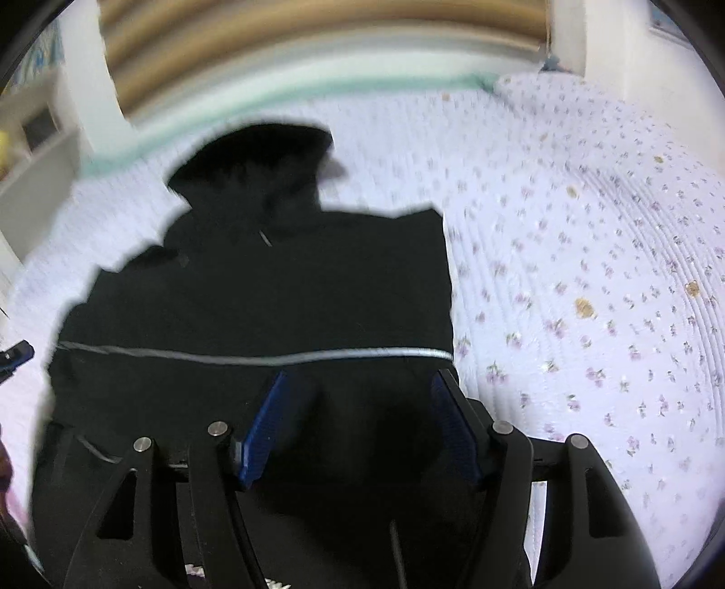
Q1. Please give distance of the surface at [160, 192] from the surface at [166, 106]. Tell me briefly.
A1. roughly 56.6cm

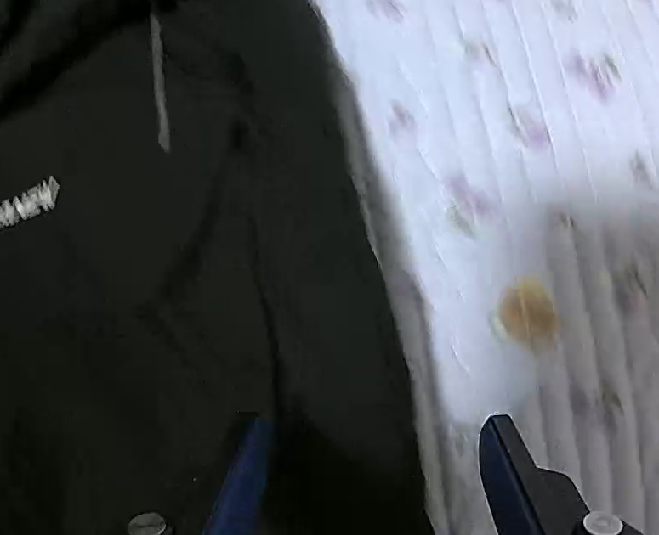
Q2. Please give distance of the surface at [294, 75] from the surface at [196, 274]. Tell me briefly.
A2. roughly 7.8cm

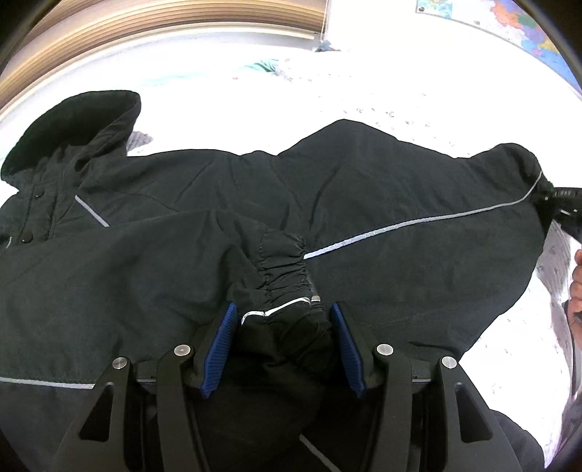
Q3. Please give distance of the surface at [187, 420] from the surface at [380, 374]. Tell me briefly.
A3. roughly 6.2cm

